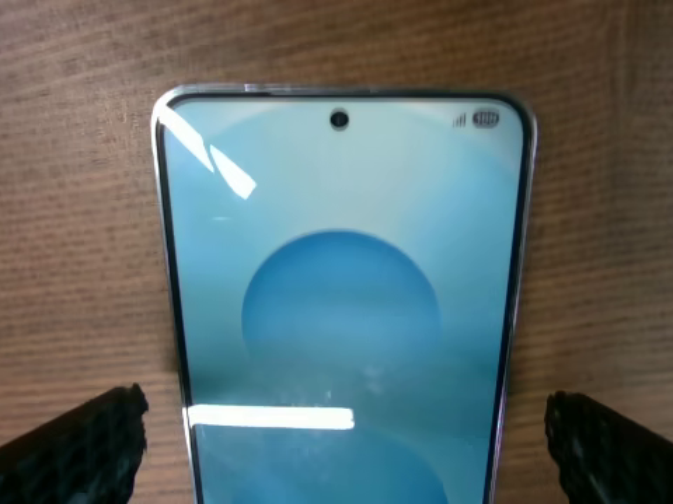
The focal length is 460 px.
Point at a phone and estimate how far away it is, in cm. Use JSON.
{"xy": [345, 191], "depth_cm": 9.0}
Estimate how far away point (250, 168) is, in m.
0.091
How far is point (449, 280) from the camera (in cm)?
9.6
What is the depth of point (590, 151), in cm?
9.1
